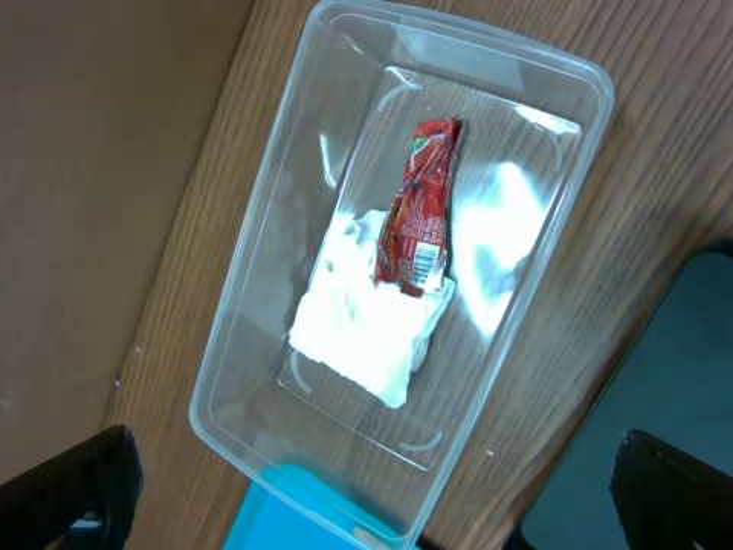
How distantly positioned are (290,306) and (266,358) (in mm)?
51

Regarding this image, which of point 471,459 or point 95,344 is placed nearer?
point 471,459

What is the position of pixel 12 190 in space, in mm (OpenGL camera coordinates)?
(-242, 58, -340)

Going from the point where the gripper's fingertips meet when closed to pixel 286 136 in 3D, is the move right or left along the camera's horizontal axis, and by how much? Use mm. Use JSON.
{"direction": "left", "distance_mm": 54}

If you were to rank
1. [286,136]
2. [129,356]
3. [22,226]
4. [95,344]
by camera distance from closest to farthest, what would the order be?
[286,136] → [22,226] → [95,344] → [129,356]

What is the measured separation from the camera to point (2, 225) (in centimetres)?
34.6

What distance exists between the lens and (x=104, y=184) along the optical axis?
40.1 cm

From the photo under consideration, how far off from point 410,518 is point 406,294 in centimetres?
19.6

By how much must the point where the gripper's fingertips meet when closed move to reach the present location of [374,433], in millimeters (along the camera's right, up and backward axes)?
(6, -99, -325)

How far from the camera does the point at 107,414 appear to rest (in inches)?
21.70

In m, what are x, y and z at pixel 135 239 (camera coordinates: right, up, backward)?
(-0.213, 0.033, -0.459)

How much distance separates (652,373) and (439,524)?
0.21m

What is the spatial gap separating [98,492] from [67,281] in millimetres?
395

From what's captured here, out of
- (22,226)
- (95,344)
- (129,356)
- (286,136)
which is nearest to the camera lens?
(286,136)

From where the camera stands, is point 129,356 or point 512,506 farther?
point 129,356

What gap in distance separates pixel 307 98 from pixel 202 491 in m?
0.40

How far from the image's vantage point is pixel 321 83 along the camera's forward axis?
0.33m

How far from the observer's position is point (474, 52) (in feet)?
0.99

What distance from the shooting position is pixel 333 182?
40.6 cm

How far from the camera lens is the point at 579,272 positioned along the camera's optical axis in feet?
1.13

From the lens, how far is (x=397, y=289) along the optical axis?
36.8 centimetres

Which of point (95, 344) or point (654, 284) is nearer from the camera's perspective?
point (654, 284)

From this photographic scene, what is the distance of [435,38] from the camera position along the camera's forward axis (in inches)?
11.85

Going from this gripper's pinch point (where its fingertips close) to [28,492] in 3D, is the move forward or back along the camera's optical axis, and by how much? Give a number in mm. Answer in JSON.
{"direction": "back", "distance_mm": 27}

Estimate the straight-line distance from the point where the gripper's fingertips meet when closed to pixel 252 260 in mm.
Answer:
267

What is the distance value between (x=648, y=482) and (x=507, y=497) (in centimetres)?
33.3

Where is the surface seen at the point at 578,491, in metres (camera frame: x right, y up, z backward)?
(0.154, -0.158, -0.357)
